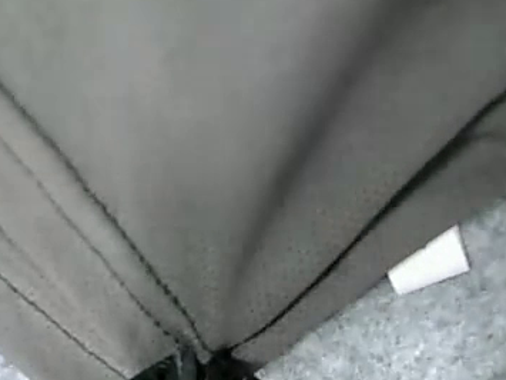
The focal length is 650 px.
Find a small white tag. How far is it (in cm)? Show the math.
Position in the image: (428, 262)
Endpoints: (387, 276), (463, 247)
Size in pixels = sqrt((463 - 387)**2 + (276 - 247)**2) = 81 px
Actual size ~ 1.5 cm
Depth = focal length * actual size / size in pixels = 650 * 1.5 / 81 = 12.0 cm
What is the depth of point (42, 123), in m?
0.129
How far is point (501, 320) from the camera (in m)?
0.118
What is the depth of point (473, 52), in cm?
12.1
